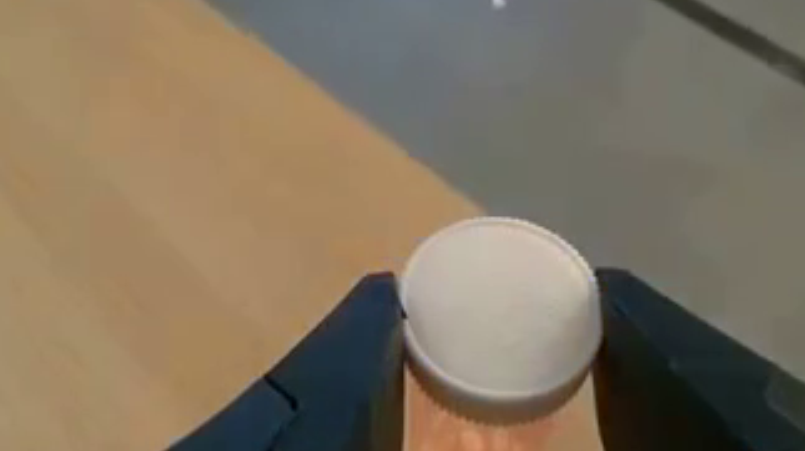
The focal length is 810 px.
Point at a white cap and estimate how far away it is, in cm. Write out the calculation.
Pixel: (499, 282)
Edges: (499, 218), (499, 417)
Apparent size = 417 - 218 = 199 px
True size ≈ 2.5 cm
Depth = focal length × true size / apparent size = 810 × 2.5 / 199 = 10.2 cm
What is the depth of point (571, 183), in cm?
147.3
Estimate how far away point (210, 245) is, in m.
0.199
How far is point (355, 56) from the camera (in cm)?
164.7
